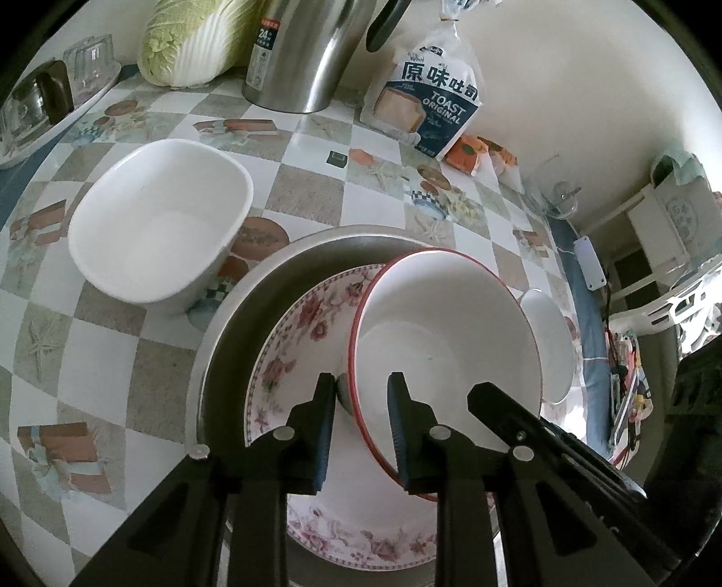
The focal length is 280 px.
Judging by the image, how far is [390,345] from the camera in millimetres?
161

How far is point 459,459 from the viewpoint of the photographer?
67mm

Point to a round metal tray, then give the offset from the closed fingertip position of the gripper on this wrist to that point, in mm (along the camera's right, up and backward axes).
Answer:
(235, 316), offset (-56, 32, 15)

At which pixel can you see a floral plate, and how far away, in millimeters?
(312, 334), 148 millimeters

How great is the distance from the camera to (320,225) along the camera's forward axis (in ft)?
0.744

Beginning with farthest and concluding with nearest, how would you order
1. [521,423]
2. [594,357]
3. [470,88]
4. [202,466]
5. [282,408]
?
[594,357], [470,88], [282,408], [521,423], [202,466]

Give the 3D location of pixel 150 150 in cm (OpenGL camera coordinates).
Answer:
(-14.0, 10.7, -12.1)

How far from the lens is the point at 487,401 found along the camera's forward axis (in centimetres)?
12.6

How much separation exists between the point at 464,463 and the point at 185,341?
0.563 ft

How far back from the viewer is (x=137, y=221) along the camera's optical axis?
15.1cm

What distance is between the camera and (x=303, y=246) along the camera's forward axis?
0.467ft

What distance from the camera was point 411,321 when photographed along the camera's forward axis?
16.7cm

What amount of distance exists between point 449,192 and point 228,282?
28.7 centimetres

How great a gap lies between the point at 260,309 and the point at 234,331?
1.7cm

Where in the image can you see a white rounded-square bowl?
[158,225]

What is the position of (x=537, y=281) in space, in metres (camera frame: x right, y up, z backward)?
(0.261, 0.042, -0.346)

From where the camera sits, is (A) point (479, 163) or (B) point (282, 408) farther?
(A) point (479, 163)

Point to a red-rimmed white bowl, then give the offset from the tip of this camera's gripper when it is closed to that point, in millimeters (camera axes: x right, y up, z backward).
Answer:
[446, 342], offset (55, 14, -39)

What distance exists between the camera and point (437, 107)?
0.264 metres

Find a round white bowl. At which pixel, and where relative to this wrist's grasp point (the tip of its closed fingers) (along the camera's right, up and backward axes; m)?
(548, 342), offset (0.209, -0.002, -0.125)

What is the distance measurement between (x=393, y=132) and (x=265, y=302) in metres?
0.315

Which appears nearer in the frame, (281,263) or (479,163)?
(281,263)
